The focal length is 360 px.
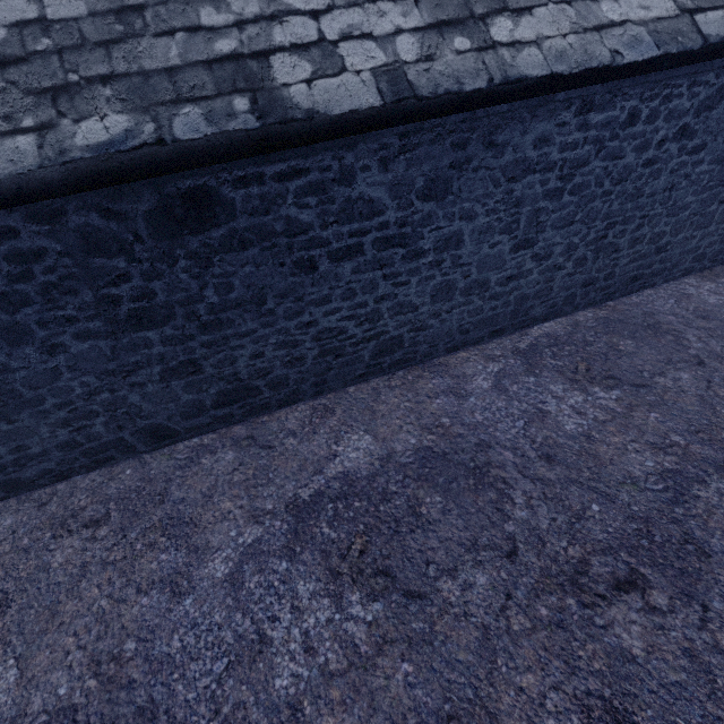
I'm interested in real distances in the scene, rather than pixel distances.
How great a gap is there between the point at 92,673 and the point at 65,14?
4844 millimetres

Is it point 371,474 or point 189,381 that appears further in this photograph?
point 189,381

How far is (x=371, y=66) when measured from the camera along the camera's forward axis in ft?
9.48

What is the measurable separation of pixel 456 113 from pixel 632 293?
13.4 feet

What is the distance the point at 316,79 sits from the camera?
2807 mm

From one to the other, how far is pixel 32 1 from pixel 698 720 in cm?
642

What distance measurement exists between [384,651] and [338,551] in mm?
774

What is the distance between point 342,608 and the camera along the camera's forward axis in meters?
2.75

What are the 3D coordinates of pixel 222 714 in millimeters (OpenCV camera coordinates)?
(-918, 2316, 2379)

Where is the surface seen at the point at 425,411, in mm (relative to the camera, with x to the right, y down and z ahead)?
(735, 566, 4160)

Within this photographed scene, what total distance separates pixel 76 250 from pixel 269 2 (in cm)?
251

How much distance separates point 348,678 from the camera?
7.98 feet

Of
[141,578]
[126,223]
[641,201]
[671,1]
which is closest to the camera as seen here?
[126,223]

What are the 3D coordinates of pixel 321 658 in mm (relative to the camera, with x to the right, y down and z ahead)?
(-281, 2076, 2531)

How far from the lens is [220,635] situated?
8.95ft

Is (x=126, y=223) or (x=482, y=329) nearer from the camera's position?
(x=126, y=223)

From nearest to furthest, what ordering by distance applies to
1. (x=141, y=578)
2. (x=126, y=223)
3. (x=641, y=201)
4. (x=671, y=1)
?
(x=126, y=223), (x=141, y=578), (x=671, y=1), (x=641, y=201)

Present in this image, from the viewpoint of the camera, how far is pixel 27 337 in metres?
3.14

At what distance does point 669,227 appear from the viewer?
15.9 feet

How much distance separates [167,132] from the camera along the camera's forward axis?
2.58 meters

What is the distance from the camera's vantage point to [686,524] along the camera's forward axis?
2.88 meters

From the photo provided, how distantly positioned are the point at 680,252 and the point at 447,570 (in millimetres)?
5567

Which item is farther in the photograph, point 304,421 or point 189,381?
point 304,421
